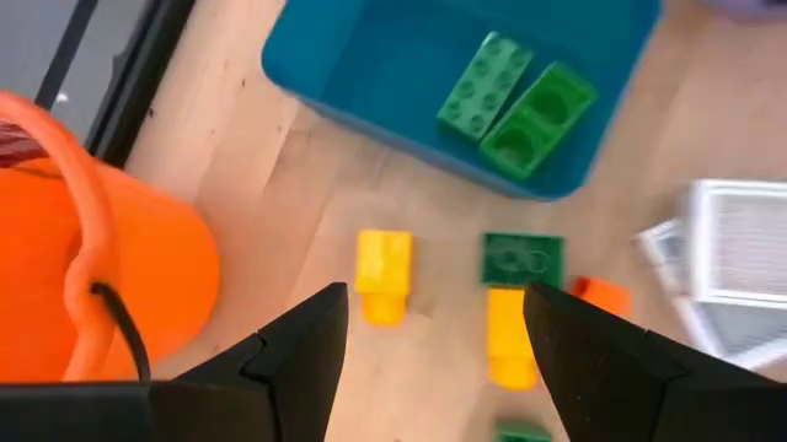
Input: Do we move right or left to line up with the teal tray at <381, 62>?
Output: Left.
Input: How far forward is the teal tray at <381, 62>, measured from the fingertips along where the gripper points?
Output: 20.5cm.
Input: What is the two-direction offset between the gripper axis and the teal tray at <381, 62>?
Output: 2.1cm to the left and 6.8cm up.
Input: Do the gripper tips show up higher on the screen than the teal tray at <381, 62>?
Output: No.
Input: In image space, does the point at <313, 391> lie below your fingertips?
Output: Yes.
